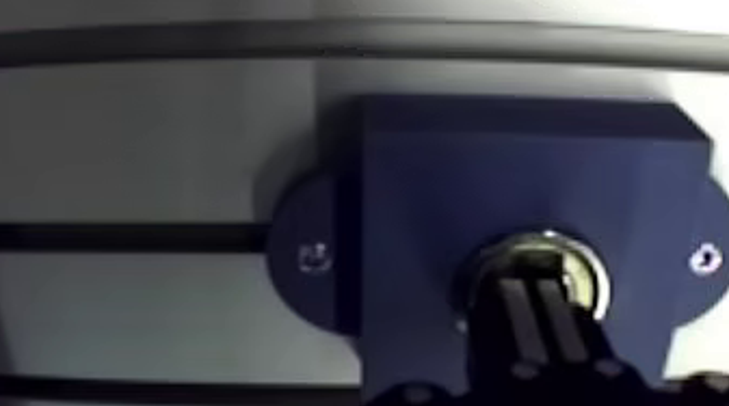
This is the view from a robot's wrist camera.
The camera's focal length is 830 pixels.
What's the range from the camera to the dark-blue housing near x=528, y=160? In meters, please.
0.17 m

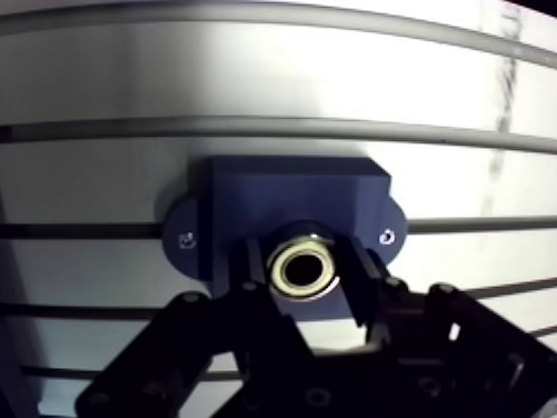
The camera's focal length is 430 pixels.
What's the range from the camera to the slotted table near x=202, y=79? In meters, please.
0.17 m

